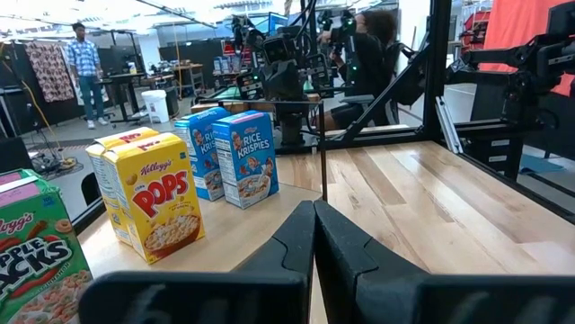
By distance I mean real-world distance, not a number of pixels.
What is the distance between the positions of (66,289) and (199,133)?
0.239 meters

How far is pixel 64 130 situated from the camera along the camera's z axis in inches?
193.84

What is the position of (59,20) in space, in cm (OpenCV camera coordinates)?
(-350.6, -219.7, 439.9)

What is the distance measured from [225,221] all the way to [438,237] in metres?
0.287

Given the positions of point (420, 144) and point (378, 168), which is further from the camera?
point (420, 144)

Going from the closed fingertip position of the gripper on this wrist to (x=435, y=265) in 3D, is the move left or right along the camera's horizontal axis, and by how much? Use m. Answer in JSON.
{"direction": "right", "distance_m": 0.163}

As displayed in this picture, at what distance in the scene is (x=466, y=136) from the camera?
73.8cm

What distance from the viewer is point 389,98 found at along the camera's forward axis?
2.331ft

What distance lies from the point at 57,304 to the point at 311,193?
312 millimetres

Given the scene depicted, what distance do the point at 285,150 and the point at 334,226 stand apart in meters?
0.664

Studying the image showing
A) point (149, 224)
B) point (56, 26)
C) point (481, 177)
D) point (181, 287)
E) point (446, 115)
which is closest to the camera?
point (181, 287)

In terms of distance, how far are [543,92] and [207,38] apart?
5.035 metres

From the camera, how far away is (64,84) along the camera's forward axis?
4.550 meters

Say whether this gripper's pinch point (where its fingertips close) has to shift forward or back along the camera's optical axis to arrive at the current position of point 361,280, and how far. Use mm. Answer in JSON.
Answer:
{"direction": "back", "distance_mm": 52}

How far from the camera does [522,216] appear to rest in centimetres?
41.0

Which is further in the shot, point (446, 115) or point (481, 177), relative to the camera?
point (446, 115)

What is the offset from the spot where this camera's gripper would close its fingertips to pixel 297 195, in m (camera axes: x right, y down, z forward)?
(0.003, 0.029, 0.334)

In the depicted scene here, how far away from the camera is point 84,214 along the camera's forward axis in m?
0.510

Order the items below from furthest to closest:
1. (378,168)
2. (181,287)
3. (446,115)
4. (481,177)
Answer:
(446,115)
(378,168)
(481,177)
(181,287)

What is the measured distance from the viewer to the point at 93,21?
455.1cm

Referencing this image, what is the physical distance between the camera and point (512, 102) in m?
0.725

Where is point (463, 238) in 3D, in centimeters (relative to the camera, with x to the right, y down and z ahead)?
(23.0, 9.9, 38.2)

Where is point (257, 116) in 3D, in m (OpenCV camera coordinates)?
(-0.044, -0.066, 0.403)

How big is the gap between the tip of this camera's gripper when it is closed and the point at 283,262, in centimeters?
4.9

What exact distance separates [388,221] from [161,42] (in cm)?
541.2

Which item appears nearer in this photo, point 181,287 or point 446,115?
point 181,287

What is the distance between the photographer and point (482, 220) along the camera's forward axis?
41.1 centimetres
